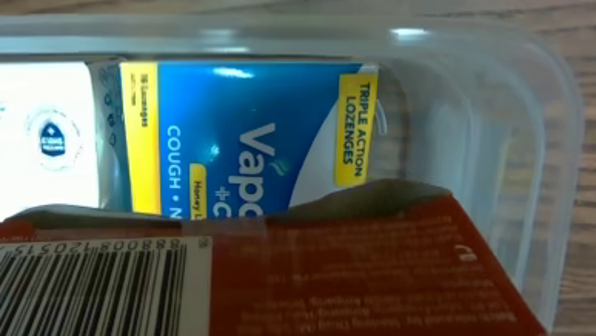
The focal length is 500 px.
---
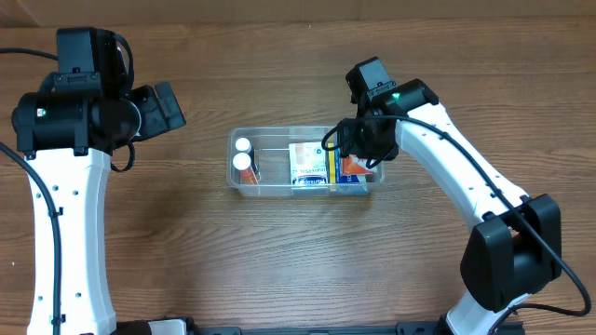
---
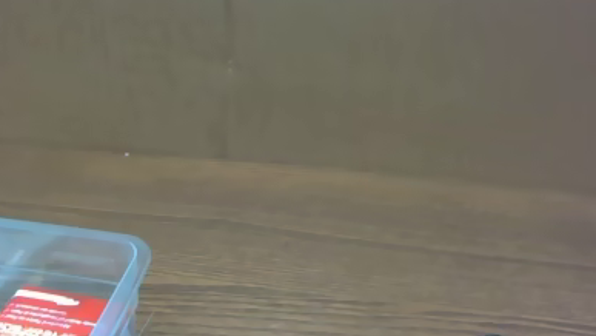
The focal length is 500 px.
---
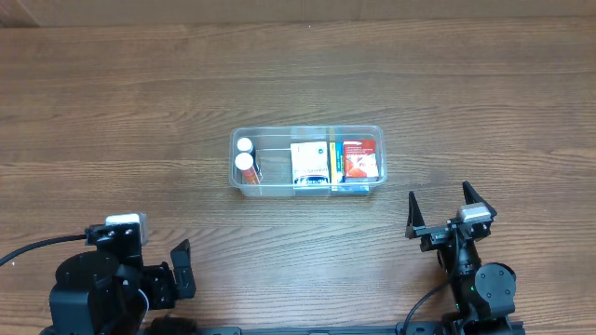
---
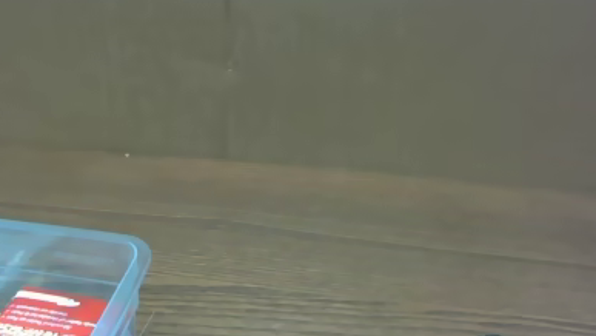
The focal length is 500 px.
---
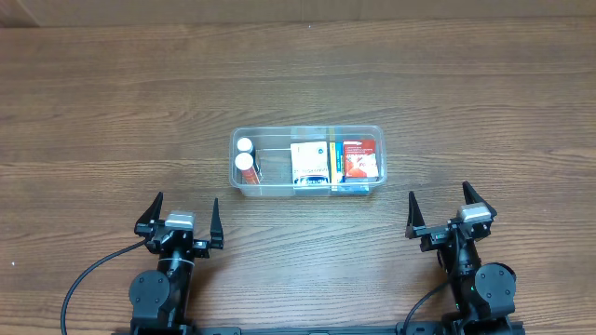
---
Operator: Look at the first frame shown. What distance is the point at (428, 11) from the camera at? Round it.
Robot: 18 cm
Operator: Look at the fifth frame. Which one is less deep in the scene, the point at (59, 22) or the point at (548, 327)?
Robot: the point at (548, 327)
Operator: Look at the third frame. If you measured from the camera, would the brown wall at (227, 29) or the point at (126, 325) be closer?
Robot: the point at (126, 325)
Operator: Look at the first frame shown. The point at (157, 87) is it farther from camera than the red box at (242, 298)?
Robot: yes
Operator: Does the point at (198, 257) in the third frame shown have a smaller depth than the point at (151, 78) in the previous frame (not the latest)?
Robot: yes
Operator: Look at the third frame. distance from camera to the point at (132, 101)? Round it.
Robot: 61 cm
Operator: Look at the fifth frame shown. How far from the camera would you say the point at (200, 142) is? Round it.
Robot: 63 cm
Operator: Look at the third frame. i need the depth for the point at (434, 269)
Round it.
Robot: 46 cm
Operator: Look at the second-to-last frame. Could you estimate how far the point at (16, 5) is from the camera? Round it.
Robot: 56 cm
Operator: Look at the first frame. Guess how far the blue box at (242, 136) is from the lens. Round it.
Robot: 16 cm
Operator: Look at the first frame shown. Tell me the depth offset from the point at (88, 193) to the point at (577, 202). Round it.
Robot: 4 cm
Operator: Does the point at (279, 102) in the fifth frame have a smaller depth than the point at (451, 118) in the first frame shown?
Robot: no
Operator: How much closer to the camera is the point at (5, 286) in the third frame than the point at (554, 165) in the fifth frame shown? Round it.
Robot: 33 cm
